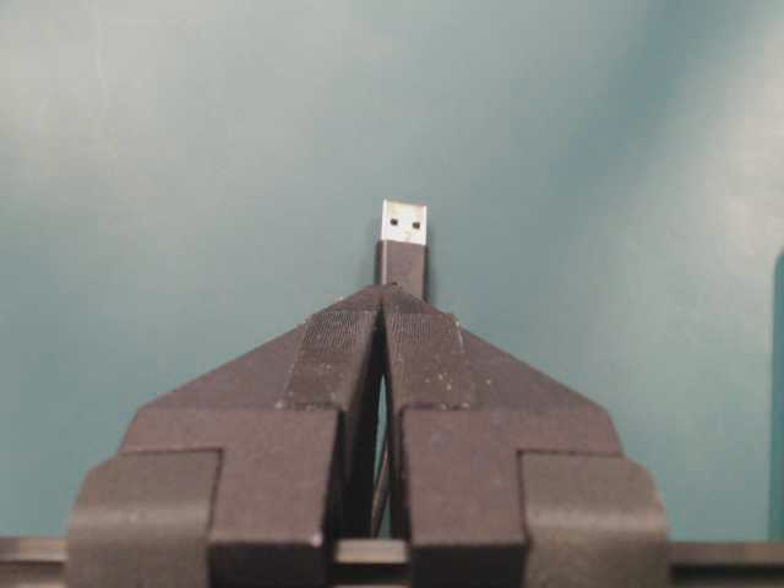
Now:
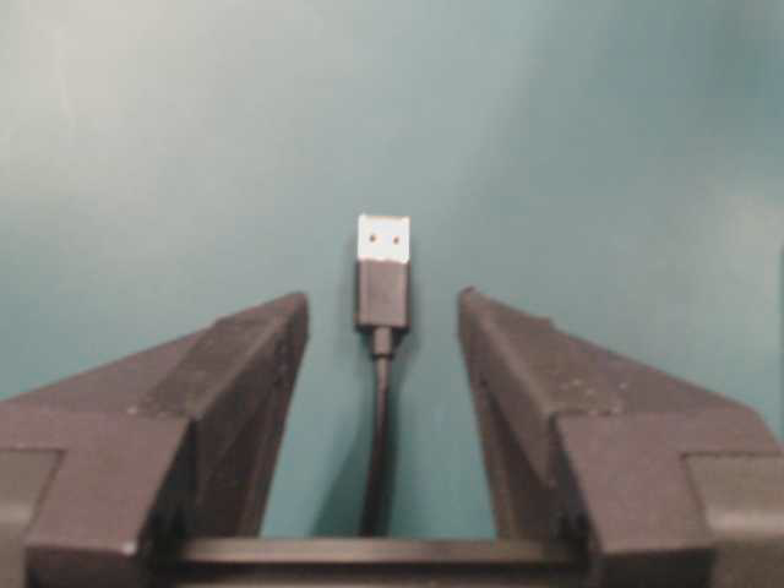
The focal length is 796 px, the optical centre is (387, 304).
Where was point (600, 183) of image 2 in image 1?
[624, 199]
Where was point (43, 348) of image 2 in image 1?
[90, 317]
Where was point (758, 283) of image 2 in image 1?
[768, 303]
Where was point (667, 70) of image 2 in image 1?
[690, 99]
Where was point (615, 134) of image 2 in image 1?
[640, 155]
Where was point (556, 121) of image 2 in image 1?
[585, 139]
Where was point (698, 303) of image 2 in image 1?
[711, 317]
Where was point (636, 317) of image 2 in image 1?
[652, 327]
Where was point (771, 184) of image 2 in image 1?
[782, 212]
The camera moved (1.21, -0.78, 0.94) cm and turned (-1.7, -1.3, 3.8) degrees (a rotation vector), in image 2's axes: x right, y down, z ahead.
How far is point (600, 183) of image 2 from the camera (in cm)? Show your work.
Same point in image 1: (624, 199)
Lens distortion: small
Corrected for the turn = (624, 199) rotated by (1.7, 1.3, -3.8) degrees = (637, 158)
Shift in x = 637 - 600 = 37 px
Pixels from centre = 637 - 387 = 250 px
Depth = (focal length · move right - pixels from centre · move ahead) / shift = (796 · 1.21 - 250 · 0.94) / 37 = (963.16 - 235) / 37 = 728.16 / 37 = 19.7 cm
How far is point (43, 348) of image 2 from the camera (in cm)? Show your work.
Same point in image 1: (90, 317)
Lens distortion: small
Corrected for the turn = (90, 317) rotated by (1.7, 1.3, -3.8) degrees = (111, 312)
Shift in x = 111 - 43 = 68 px
Pixels from centre = 111 - 387 = -276 px
Depth = (focal length · move right - pixels from centre · move ahead) / shift = (796 · 1.21 - (-276) · 0.94) / 68 = (963.16 - (-259.44)) / 68 = 1222.6 / 68 = 18.0 cm
